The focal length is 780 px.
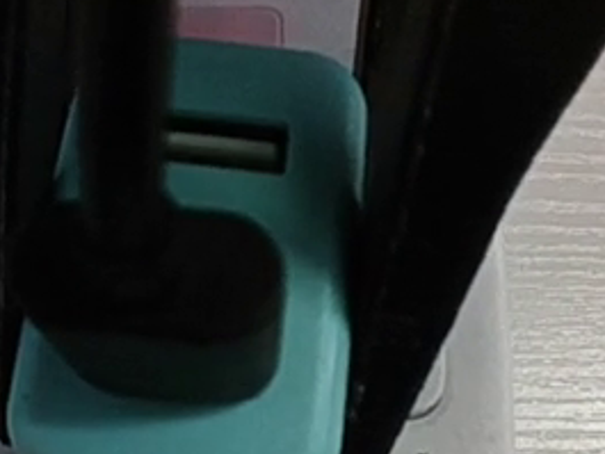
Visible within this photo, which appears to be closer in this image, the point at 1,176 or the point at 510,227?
the point at 1,176

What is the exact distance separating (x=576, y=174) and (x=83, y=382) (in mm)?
117

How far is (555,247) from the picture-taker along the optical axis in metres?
0.142

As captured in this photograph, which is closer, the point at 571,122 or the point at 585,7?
the point at 585,7

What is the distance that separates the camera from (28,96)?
0.171 feet

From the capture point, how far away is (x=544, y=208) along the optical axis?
0.476 feet

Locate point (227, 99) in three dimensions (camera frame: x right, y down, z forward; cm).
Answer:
(-0.7, -1.1, 6.9)

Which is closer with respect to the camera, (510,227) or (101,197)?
(101,197)

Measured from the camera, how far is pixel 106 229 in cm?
5.1

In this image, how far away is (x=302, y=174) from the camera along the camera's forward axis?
6.7 cm

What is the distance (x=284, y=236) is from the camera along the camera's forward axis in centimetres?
6.4

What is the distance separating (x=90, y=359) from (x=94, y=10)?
0.025 m

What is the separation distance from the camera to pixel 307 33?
117 mm

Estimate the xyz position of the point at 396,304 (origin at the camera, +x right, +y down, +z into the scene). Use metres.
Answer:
(0.008, 0.006, 0.064)

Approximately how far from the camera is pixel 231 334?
5.1 centimetres

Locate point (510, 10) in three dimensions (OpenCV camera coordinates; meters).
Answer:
(0.014, -0.014, 0.048)

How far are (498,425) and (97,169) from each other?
6.9 cm

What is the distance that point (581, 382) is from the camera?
13.2 cm

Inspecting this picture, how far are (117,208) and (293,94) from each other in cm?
2.5
